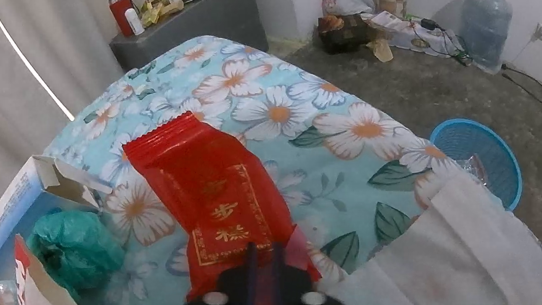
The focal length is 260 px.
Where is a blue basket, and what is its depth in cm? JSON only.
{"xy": [460, 138], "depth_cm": 49.5}
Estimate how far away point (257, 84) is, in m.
0.236
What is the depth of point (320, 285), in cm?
12.5
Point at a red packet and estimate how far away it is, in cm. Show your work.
Pixel: (213, 185)
Endpoints: (171, 213), (266, 172)
Size in the image = √((266 - 171)² + (213 - 172)²) = 103 px
Real size ≈ 5.5 cm
Distance = focal length × real size / size in the image = 260 × 5.5 / 103 = 13.9 cm
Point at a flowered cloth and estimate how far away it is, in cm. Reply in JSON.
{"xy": [353, 177], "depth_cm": 16.1}
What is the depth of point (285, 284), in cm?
8.8
